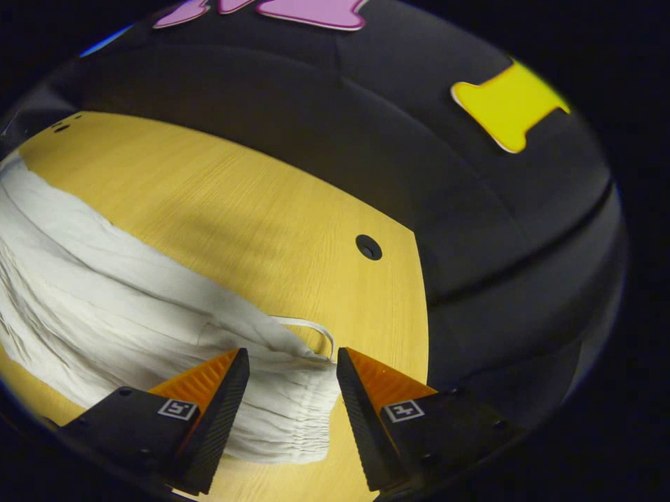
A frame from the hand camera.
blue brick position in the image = not found
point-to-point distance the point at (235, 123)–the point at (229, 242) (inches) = 11.0
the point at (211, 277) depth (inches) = 8.1
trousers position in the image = (110, 299)
